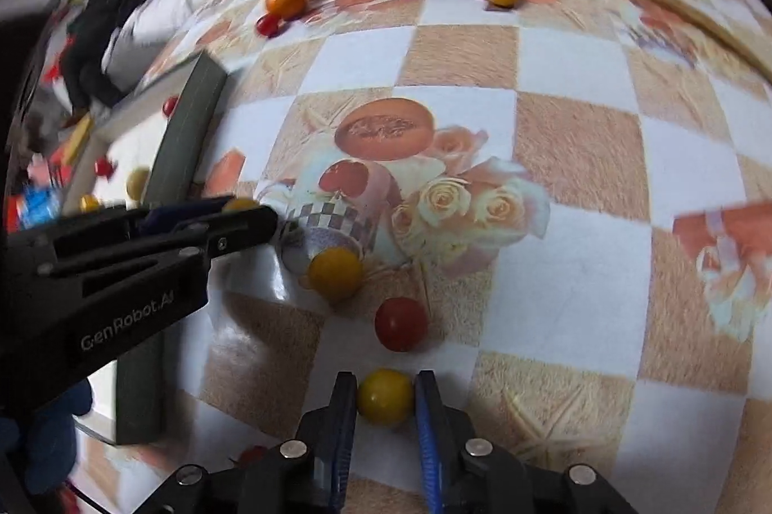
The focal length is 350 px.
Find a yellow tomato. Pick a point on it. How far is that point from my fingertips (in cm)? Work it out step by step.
Where the fingertips would meet: at (386, 391), depth ~ 12.9 cm
Yellow tomato: at (385, 396), depth ~ 11.5 cm
Forward = object depth - fingertip depth = 11.5 - 12.9 = -1.4 cm
Right of the fingertips ~ 0.0 cm
Down from the fingertips ~ -0.2 cm
Distance = sqrt(forward**2 + right**2 + down**2) = sqrt((-1.4)**2 + 0.0**2 + (-0.2)**2) = 1.4 cm
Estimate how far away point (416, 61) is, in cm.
16.6
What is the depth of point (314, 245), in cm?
15.8
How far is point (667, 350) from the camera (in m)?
0.101
